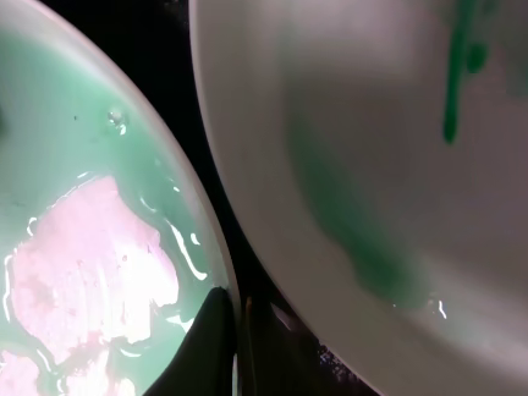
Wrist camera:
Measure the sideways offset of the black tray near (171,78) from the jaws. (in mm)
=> For the black tray near (171,78): 14 millimeters to the left.
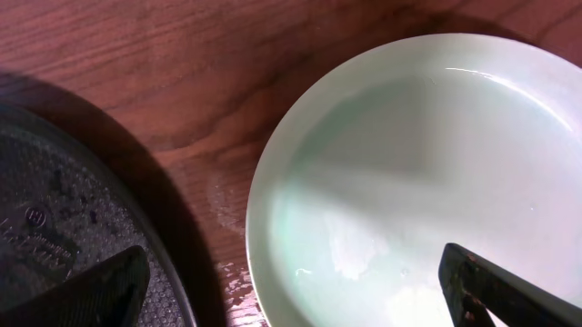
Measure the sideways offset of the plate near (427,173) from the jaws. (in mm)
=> For the plate near (427,173): 74 millimeters to the right.
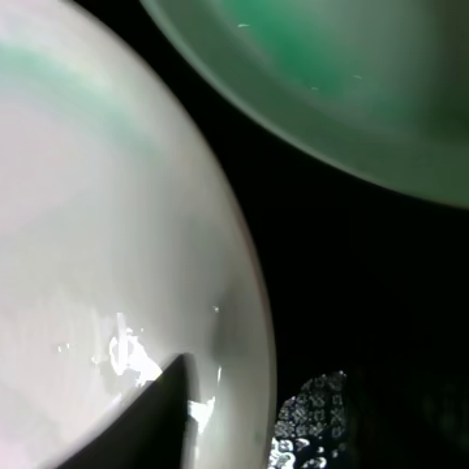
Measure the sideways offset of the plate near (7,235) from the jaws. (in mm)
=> For the plate near (7,235): 68 millimeters to the left.
